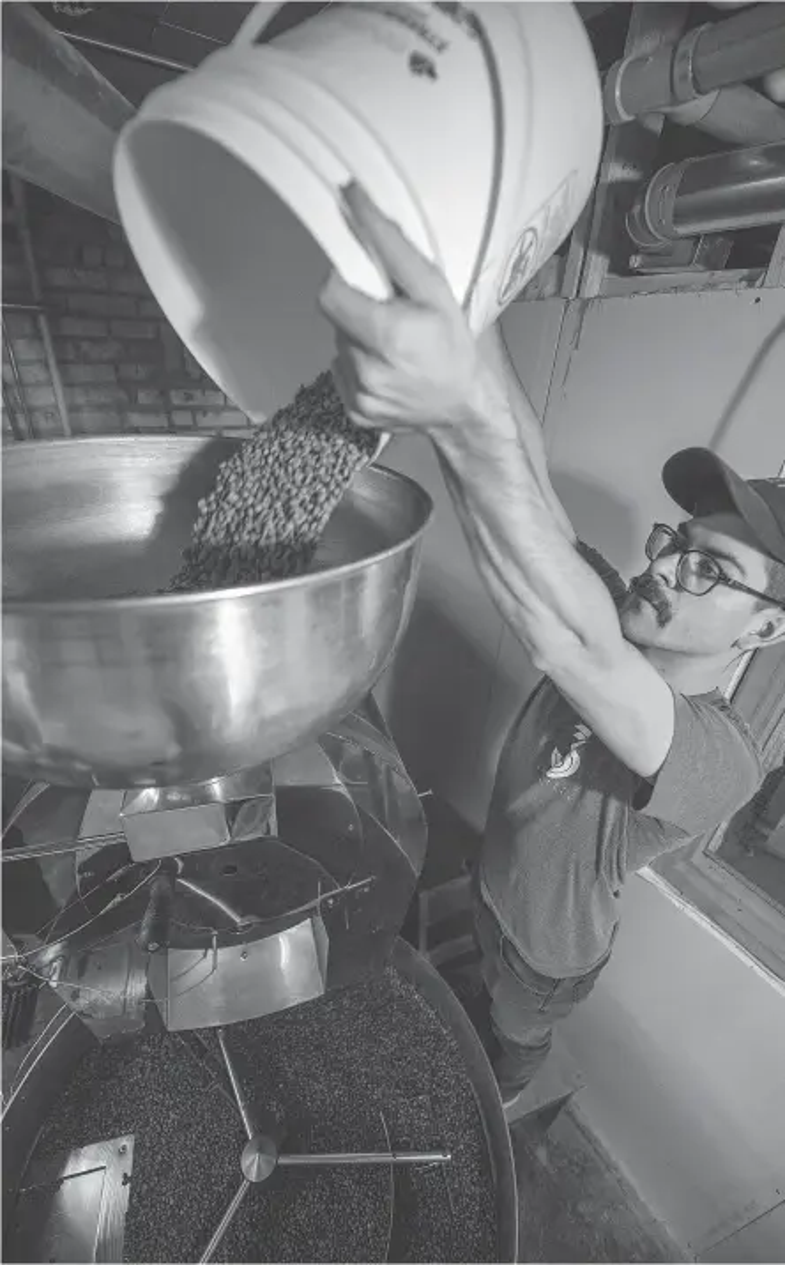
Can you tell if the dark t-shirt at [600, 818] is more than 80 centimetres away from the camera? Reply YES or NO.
YES
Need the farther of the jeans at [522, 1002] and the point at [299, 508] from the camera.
jeans at [522, 1002]
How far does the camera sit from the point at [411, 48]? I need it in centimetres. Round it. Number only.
54
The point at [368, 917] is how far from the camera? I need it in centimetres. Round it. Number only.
120
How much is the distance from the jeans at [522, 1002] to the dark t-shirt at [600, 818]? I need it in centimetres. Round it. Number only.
56
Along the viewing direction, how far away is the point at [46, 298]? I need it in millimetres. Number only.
1924
